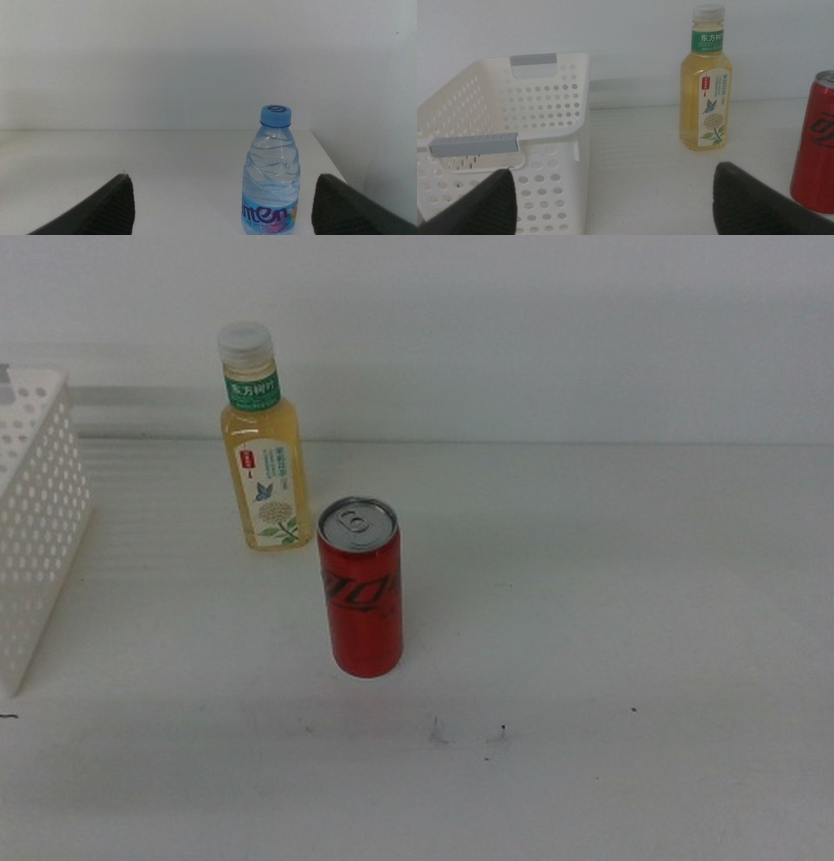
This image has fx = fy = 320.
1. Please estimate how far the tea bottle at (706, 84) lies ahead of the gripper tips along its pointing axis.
roughly 31.7 centimeters
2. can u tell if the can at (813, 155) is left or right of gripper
right
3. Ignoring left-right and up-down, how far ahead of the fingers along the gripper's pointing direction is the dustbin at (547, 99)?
roughly 39.4 centimeters
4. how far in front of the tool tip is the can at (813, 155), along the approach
roughly 19.9 centimeters
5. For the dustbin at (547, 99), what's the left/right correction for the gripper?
left: 9.6 centimeters
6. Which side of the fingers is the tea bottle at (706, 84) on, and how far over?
right: 13.4 centimeters
